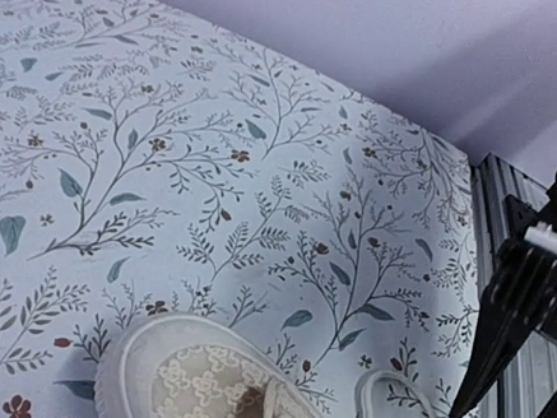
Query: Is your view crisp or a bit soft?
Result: A bit soft and blurry
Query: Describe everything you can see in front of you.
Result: A pale surface printed with leafy branches, grey-green leaves and small brown flowers fills most of the view. Parts of two white shoes show along the bottom edge, the larger one with a lacy floral pattern. A dark gripper part reaches in from the right, near a ridged greyish strip, with a plain pale surface behind.
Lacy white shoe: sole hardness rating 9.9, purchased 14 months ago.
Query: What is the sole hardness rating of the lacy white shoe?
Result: 9.9
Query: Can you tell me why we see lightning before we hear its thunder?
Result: Light travels much faster through air than sound does.
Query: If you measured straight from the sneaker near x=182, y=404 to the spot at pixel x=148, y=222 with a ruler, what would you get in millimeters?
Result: 157 millimetres
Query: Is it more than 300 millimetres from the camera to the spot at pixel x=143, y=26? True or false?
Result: true
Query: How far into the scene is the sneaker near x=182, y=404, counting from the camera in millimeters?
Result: 174 millimetres
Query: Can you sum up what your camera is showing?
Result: It shows parts of white shoes on a pale surface with a botanical print, with a black gripper part at the right.
